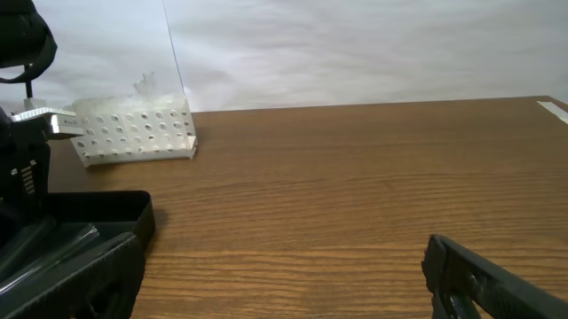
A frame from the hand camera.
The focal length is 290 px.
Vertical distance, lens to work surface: 24.9 cm.
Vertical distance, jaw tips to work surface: 16.9 cm.
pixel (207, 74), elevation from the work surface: 8.1 cm.
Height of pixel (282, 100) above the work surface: 1.7 cm.
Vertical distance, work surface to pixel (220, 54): 11.8 cm.
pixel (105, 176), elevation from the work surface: 0.0 cm.
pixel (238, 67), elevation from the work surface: 9.1 cm.
